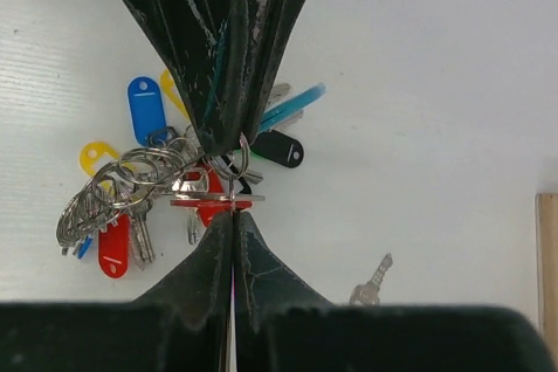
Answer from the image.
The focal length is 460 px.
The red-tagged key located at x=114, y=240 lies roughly 16 cm from the fingertips.
